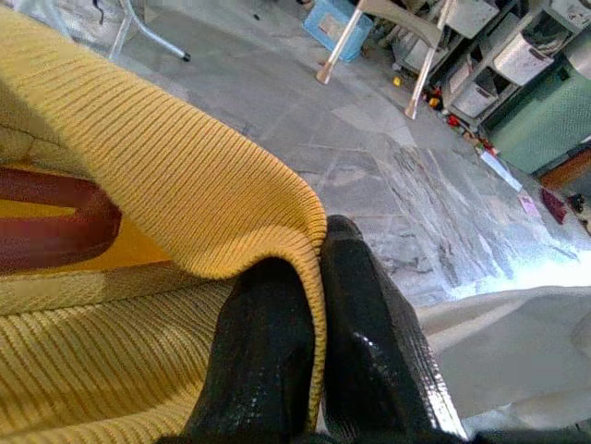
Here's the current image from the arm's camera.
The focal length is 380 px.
How much farther than the surface at <187, 345> is the surface at <396, 258> from the camera?
Options: 1.10 metres | 2.18 metres
1.10 metres
From where this photo was taken, how far away is the surface at <288, 199>?
Options: 0.12 metres | 0.08 metres
0.08 metres
Find the depth of the surface at <113, 182>.
Options: 0.14 metres | 0.07 metres | 0.10 metres | 0.05 metres
0.07 metres
How much distance separates the camera from the surface at <246, 207>?
Options: 0.14 metres | 0.49 metres | 0.08 metres | 0.26 metres
0.08 metres
What's the distance from my viewpoint to the surface at <217, 234>?
Options: 0.07 metres | 0.05 metres
0.07 metres
Tell me how far it is between the surface at <113, 182> and the surface at <396, 258>.
Options: 1.83 metres | 1.18 metres | 2.84 metres
1.18 metres
